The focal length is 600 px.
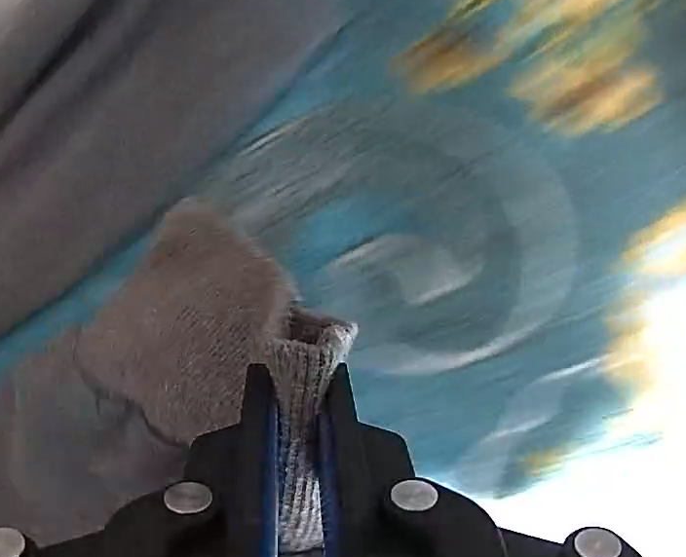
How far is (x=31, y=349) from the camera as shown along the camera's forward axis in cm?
20.3

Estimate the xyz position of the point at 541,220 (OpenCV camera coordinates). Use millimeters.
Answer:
(64, -18, 184)

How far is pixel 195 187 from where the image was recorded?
0.214 meters

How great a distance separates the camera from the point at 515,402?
0.567 ft

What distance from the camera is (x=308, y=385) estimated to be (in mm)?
111

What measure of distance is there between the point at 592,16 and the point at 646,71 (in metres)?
0.030

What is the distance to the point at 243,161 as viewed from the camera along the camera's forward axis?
0.699 feet

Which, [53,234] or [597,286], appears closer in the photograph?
[597,286]

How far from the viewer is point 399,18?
0.214 m

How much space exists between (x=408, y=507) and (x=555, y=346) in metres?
0.112

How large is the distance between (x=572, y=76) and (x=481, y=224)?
0.214 feet

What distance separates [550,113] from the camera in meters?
0.192

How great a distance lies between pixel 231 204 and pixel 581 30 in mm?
145

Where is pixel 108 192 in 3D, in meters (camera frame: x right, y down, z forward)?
(-0.087, -0.032, 0.210)

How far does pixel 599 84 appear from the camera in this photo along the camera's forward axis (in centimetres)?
19.0

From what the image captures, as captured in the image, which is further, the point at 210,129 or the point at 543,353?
the point at 210,129

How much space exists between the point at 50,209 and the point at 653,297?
0.217 meters

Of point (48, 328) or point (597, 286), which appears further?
point (48, 328)

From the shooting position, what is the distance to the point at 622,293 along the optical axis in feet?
0.567

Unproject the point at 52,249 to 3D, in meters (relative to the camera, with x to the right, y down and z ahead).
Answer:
(-0.110, -0.010, 0.208)

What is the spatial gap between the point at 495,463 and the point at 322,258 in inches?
3.38
